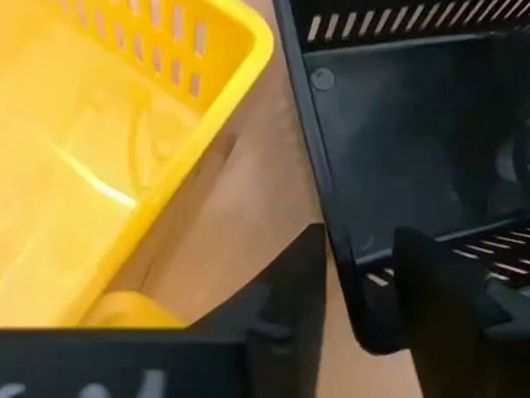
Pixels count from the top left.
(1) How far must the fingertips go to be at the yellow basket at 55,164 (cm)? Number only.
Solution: 10.3
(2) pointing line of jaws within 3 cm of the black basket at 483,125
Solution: No.
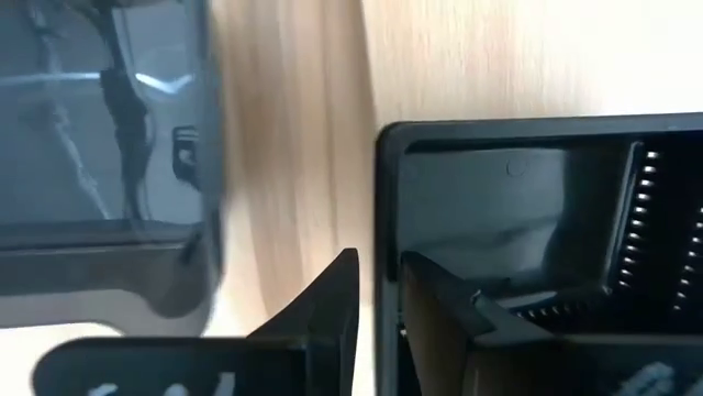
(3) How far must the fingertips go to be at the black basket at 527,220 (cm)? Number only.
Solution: 13.3
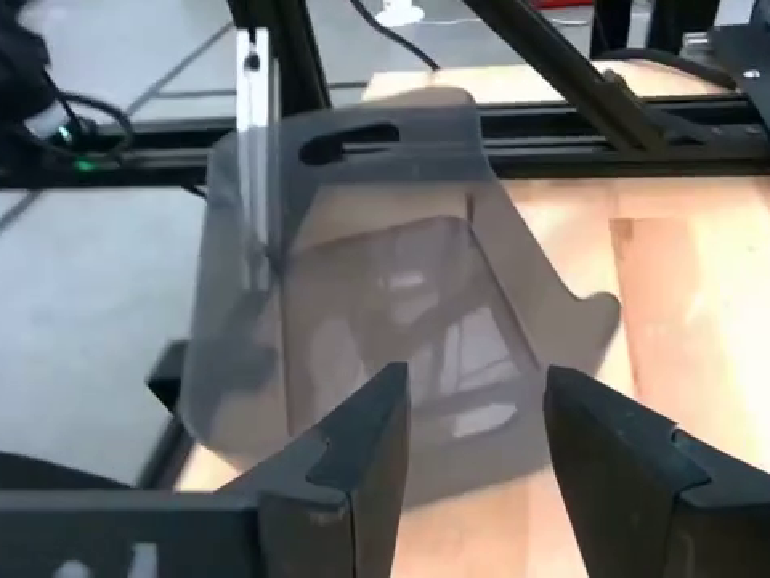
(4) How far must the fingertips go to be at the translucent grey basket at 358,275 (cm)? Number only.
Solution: 19.8
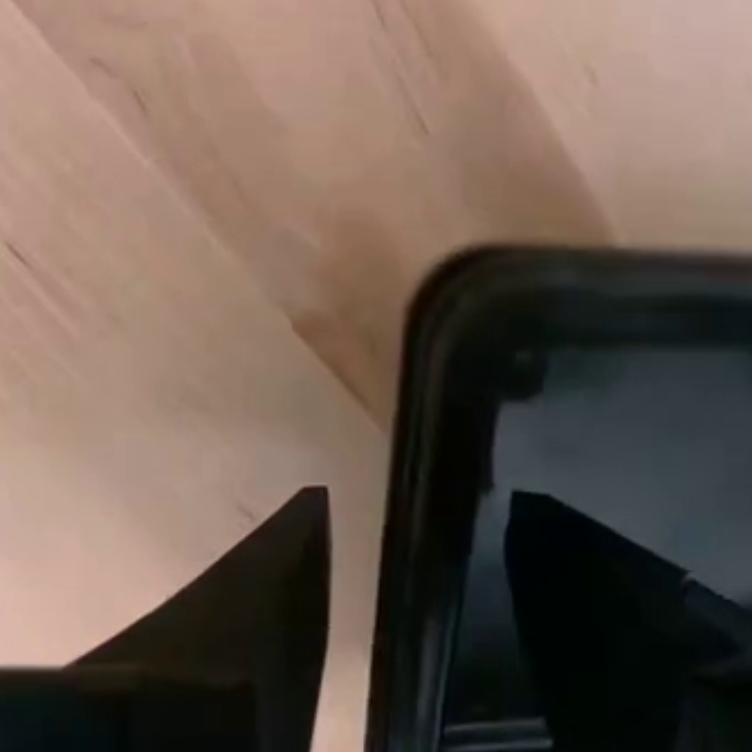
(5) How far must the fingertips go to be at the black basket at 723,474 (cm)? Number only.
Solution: 6.3
